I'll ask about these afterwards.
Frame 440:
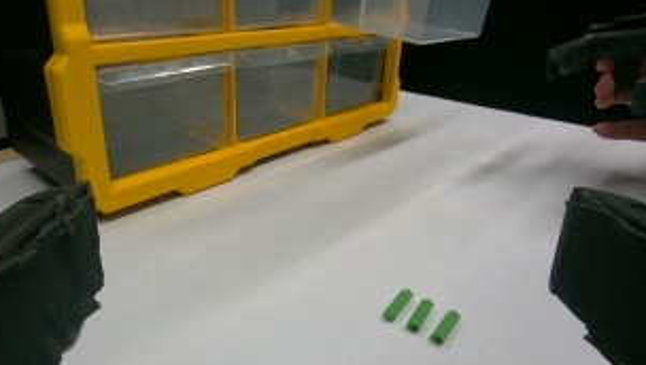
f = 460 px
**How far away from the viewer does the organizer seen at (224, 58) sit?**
Roughly 35.4 centimeters

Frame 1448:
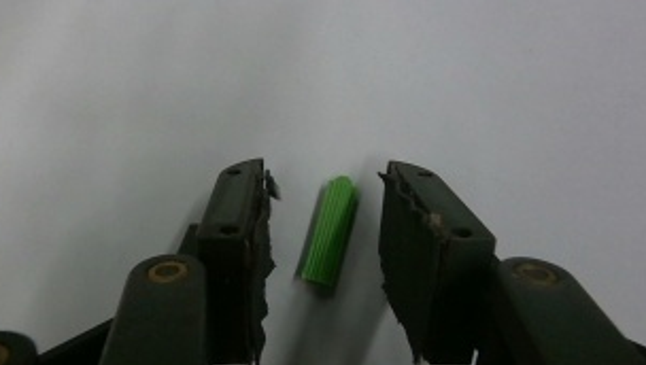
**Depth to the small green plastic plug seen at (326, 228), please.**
Roughly 10.7 centimeters

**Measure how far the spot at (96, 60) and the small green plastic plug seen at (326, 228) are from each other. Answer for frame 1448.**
Roughly 7.2 centimeters

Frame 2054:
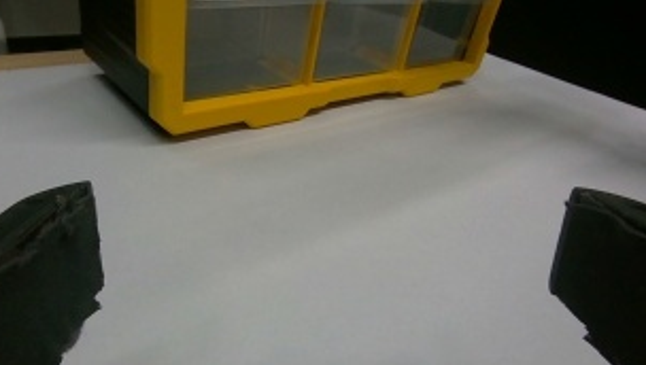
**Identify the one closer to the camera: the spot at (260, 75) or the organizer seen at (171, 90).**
The organizer seen at (171, 90)

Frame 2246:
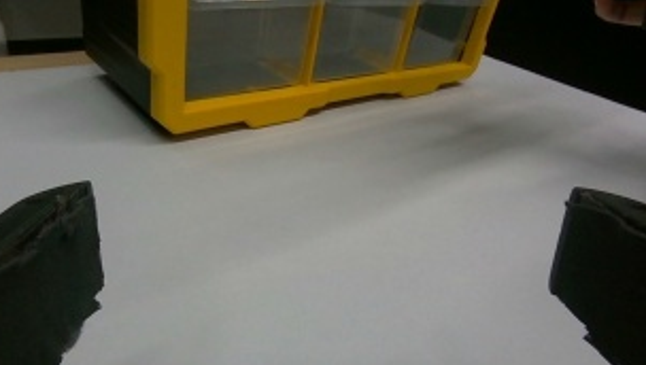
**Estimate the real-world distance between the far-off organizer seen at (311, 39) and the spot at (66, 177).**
Roughly 21.0 centimeters

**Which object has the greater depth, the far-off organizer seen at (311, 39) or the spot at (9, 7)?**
The spot at (9, 7)

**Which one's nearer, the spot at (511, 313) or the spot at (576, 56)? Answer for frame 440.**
The spot at (511, 313)

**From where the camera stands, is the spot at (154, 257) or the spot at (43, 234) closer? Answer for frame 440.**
The spot at (43, 234)

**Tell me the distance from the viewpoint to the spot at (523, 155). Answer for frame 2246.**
Roughly 41.1 centimeters

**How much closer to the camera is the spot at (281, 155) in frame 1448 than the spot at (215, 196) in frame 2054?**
15.6 centimeters

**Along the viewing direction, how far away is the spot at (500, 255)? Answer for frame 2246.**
Roughly 27.9 centimeters

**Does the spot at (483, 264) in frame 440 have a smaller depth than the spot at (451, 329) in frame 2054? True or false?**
False

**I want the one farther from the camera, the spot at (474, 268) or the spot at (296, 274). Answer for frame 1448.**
The spot at (296, 274)

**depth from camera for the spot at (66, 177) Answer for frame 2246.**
Roughly 25.8 centimeters

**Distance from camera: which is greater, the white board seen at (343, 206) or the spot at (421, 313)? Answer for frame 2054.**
The white board seen at (343, 206)

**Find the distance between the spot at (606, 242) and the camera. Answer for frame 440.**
Roughly 8.3 centimeters

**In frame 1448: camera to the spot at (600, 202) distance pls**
Roughly 12.1 centimeters

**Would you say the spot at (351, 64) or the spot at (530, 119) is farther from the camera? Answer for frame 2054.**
The spot at (530, 119)

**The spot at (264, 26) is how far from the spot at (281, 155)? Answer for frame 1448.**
Roughly 3.5 centimeters

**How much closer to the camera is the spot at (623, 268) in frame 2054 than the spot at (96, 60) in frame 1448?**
3.5 centimeters

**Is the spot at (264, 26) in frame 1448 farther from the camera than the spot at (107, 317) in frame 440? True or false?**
False

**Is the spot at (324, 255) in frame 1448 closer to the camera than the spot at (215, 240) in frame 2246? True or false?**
True

